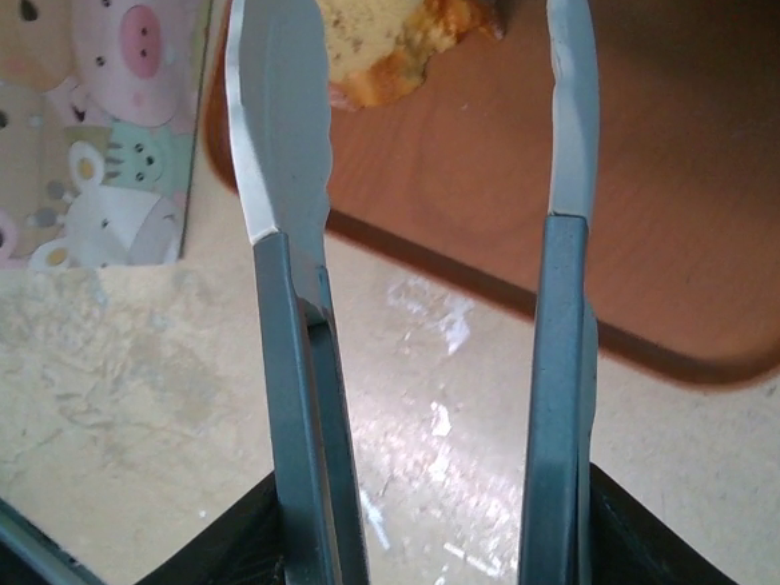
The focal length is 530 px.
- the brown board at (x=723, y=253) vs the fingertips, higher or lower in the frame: higher
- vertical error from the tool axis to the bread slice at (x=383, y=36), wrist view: up: 7.4 centimetres
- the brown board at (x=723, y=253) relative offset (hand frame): right: 10.1 centimetres, up: 0.6 centimetres, forward: 10.4 centimetres
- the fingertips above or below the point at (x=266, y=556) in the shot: above
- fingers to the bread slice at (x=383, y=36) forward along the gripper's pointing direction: 15.2 centimetres
